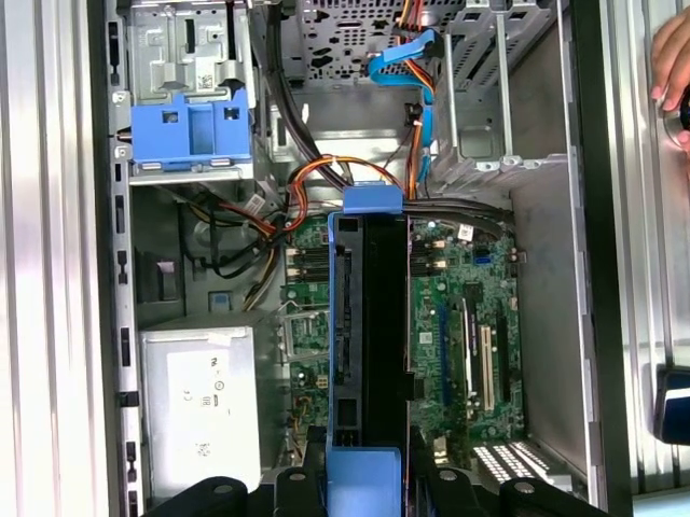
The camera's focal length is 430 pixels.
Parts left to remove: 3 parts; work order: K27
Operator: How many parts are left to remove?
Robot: 3 parts
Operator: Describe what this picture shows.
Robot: A gripper holds a black and blue part over an open desktop computer case that lies on a ridged metal surface, with wiring and a circuit board visible inside.
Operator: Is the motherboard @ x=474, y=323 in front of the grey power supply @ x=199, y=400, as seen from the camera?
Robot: no
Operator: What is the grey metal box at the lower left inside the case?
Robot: It is the computer's power supply.
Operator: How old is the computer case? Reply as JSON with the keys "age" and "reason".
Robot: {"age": null, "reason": "The age of the case can't be told from the photo."}
